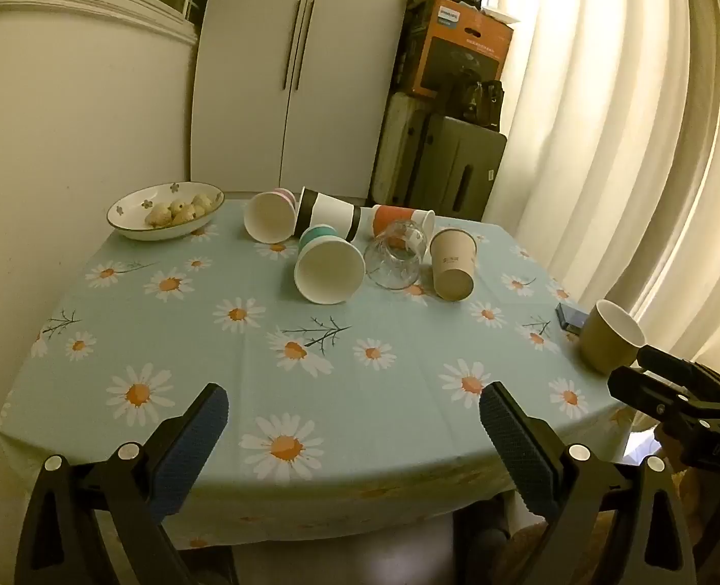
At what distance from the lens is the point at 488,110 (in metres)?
1.084

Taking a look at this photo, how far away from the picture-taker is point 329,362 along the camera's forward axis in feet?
0.917

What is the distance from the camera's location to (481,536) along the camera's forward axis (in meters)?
0.433

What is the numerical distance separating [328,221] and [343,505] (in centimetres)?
35.1

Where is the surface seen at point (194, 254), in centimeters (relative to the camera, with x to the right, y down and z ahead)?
(-22.1, -5.2, 37.8)

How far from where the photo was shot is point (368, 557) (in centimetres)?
42.3

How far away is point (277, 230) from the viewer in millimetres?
424

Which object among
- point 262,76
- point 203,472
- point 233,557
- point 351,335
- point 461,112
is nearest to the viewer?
point 203,472

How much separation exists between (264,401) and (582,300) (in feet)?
3.296

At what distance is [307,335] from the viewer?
301mm

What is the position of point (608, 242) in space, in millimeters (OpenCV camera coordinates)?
(785, -163, 760)

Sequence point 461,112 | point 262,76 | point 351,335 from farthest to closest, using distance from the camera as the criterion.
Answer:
point 262,76, point 461,112, point 351,335

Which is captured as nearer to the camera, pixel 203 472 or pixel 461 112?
pixel 203 472

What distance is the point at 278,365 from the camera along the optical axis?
0.266 m

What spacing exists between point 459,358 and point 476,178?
3.759 feet

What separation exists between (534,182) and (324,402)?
4.060 ft

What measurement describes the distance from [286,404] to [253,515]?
0.350ft

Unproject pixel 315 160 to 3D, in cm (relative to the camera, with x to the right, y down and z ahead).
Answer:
(-22.9, -69.3, 154.4)

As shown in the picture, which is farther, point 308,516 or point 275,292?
point 275,292

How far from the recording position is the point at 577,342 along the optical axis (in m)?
0.372

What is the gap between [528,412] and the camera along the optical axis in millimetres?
263

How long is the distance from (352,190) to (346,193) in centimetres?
3.4

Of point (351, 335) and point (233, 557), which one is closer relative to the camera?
point (351, 335)
